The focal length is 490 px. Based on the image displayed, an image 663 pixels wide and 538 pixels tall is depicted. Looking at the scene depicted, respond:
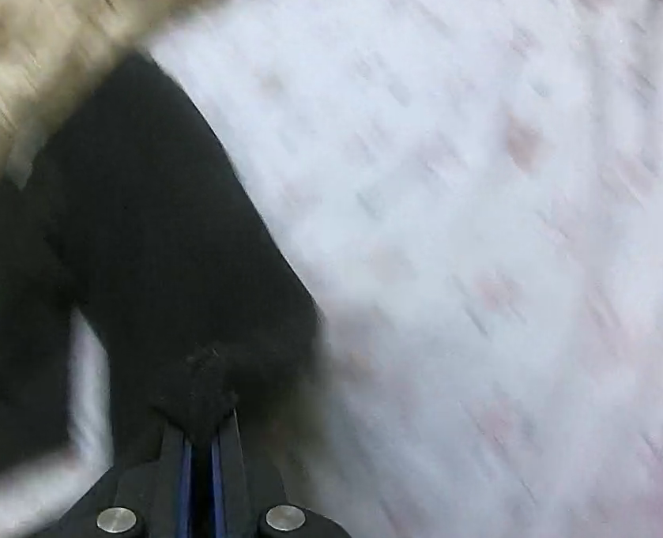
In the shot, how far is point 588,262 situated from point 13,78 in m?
0.960

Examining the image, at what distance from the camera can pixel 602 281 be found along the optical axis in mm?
306

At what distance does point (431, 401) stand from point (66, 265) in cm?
47.4

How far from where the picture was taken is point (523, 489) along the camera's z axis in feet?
0.888

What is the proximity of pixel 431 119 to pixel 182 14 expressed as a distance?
57.5 centimetres

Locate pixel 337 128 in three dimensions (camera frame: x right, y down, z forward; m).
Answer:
(0.010, -0.142, 0.484)

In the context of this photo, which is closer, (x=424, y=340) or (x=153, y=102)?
(x=424, y=340)

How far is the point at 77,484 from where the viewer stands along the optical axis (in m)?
0.404

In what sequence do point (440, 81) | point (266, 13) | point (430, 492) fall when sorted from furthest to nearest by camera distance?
point (266, 13), point (440, 81), point (430, 492)

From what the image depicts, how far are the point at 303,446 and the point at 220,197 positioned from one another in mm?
266

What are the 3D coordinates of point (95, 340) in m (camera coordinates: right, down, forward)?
(-0.256, 0.078, 0.481)

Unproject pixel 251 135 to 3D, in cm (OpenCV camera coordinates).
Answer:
(-8.6, -15.2, 53.4)

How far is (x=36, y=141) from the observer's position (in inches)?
29.60

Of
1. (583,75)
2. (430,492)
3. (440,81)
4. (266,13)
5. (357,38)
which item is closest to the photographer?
(430,492)

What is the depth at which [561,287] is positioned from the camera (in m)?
0.320

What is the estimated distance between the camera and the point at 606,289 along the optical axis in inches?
11.92

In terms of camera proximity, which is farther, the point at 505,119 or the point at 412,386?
the point at 505,119

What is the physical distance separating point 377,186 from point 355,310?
0.118 meters

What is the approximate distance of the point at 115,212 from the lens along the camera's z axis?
0.550 metres

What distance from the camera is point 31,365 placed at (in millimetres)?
499

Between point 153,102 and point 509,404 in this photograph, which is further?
point 153,102

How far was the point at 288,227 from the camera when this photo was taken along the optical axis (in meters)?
0.452

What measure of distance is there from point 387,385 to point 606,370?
0.159 metres
